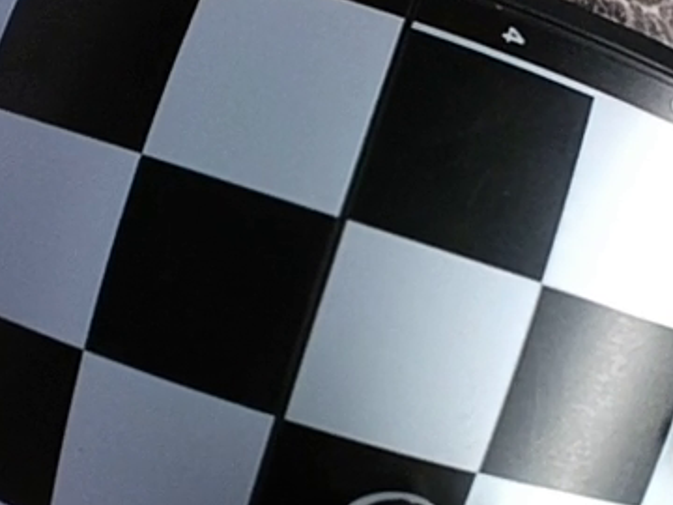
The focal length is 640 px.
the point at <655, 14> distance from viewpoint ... 11 cm
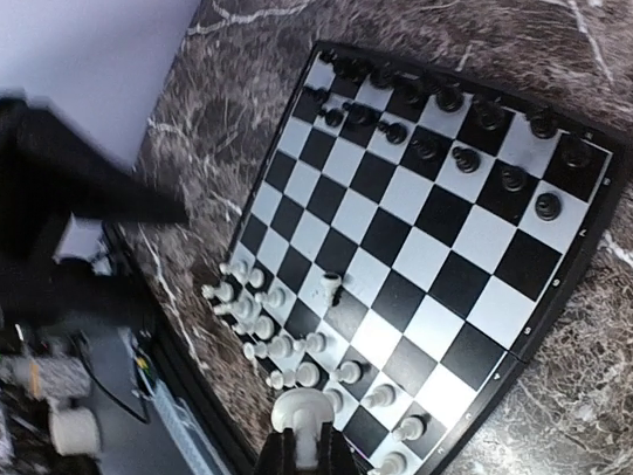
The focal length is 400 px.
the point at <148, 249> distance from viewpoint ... 55 cm
